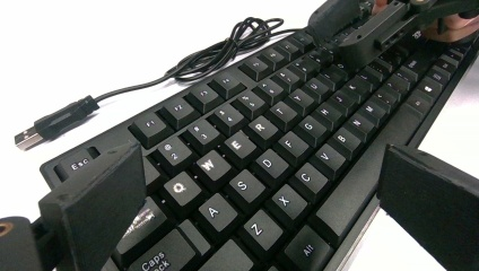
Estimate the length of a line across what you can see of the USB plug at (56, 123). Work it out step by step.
Real size ~ 1.2 cm
Edge pixels: (51, 114), (61, 132)
Size in the image = sqrt((61 - 51)**2 + (132 - 114)**2) = 21 px
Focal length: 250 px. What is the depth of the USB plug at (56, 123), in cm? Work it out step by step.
Distance = focal length * real size / size in the image = 250 * 1.2 / 21 = 14.3 cm
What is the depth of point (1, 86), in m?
0.164
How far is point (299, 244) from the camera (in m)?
0.107
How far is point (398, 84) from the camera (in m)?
0.186
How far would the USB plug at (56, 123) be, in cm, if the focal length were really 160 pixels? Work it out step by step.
Distance = focal length * real size / size in the image = 160 * 1.2 / 21 = 9.1 cm
